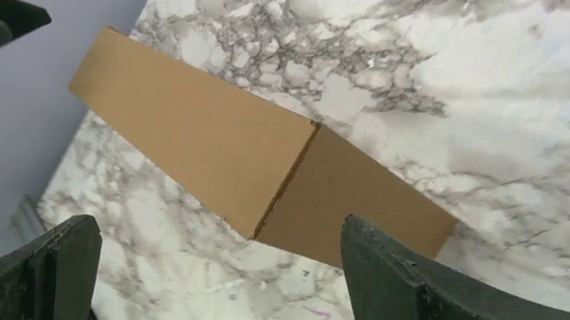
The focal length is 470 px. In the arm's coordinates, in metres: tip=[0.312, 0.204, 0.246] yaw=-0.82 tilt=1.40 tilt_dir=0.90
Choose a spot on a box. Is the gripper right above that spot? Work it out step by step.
Box: at (262, 163)
Going straight down, the gripper lands at: (461, 316)
Gap right in the image ≈ -0.021 m
Gap up in the image ≈ 0.050 m
Image right, in the arm's axes = (cos(yaw), sin(yaw)) = (cos(-0.82), sin(-0.82)) = (0.682, -0.731)
Image up, in the arm's axes = (-sin(yaw), cos(yaw)) = (0.731, 0.682)
Move = gap right * image right + gap up * image up = -0.021 * (0.682, -0.731) + 0.050 * (0.731, 0.682) = (0.022, 0.049) m
New position = tip + move = (0.312, 0.204) + (0.022, 0.049) = (0.334, 0.253) m
Distance to move = sqrt(0.022^2 + 0.049^2) = 0.054 m
Lined up (within 0.02 m)? 0.054 >= 0.02, so no
